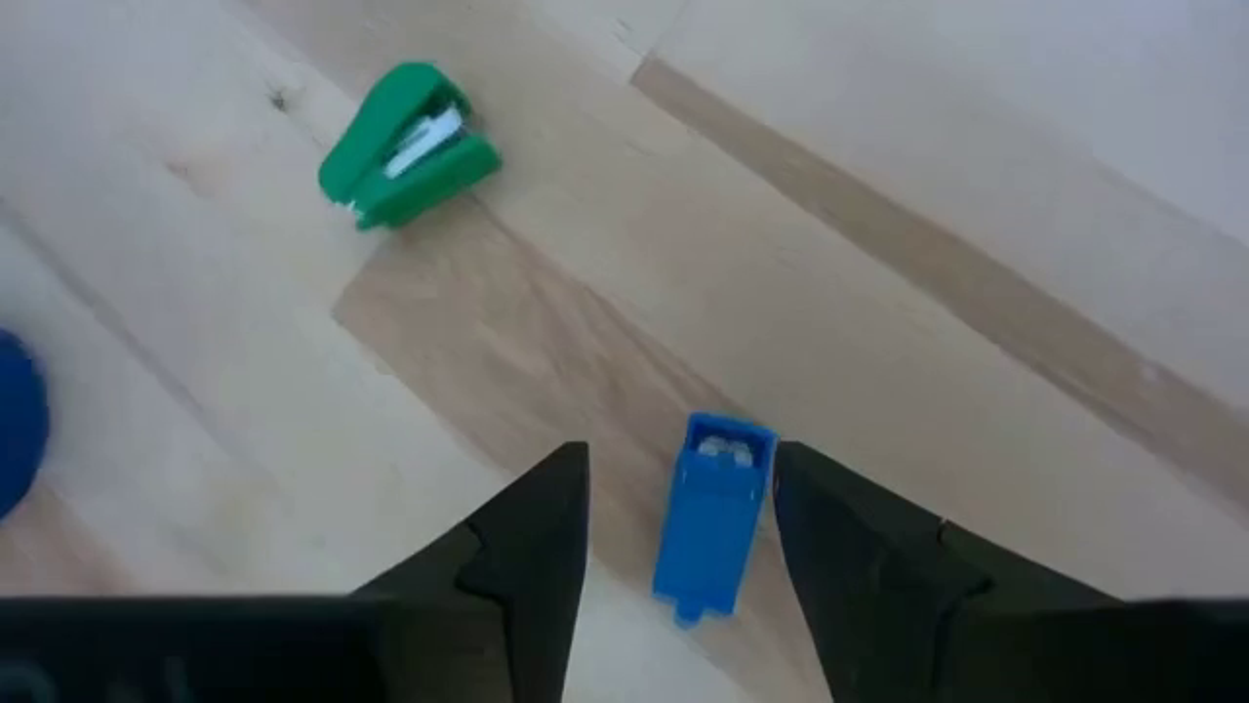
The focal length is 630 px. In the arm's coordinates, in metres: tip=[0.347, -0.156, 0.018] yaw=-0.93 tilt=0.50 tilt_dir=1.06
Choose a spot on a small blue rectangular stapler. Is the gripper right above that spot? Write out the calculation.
Small blue rectangular stapler: pixel (730, 446)
Going straight down, the gripper lands at: (691, 465)
Gap right in the image ≈ 0.007 m
Gap up in the image ≈ 0.004 m
Image right, in the arm's axes = (cos(yaw), sin(yaw)) = (cos(-0.93), sin(-0.93)) = (0.598, -0.802)
Image up, in the arm's axes = (-sin(yaw), cos(yaw)) = (0.802, 0.598)
Move = gap right × image right + gap up × image up = 0.007 × (0.598, -0.802) + 0.004 × (0.802, 0.598) = (0.007, -0.003) m
Goal = tip + move = (0.347, -0.156) + (0.007, -0.003) = (0.354, -0.159) m
Distance to move = √(0.007² + (-0.003)²) = 0.008 m
Lined up (within 0.02 m)? 0.008 < 0.02, so yes
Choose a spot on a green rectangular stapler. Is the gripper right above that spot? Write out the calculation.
Green rectangular stapler: pixel (410, 155)
Going straight down, the gripper lands at: (691, 465)
Gap right in the image ≈ -0.064 m
Gap up in the image ≈ 0.069 m
Image right, in the arm's axes = (cos(yaw), sin(yaw)) = (cos(-0.93), sin(-0.93)) = (0.598, -0.802)
Image up, in the arm's axes = (-sin(yaw), cos(yaw)) = (0.802, 0.598)
Move = gap right × image right + gap up × image up = -0.064 × (0.598, -0.802) + 0.069 × (0.802, 0.598) = (0.017, 0.093) m
Goal = tip + move = (0.347, -0.156) + (0.017, 0.093) = (0.364, -0.063) m
Distance to move = √(0.017² + 0.093²) = 0.095 m
Lined up (within 0.02 m)? 0.095 ≥ 0.02, so no
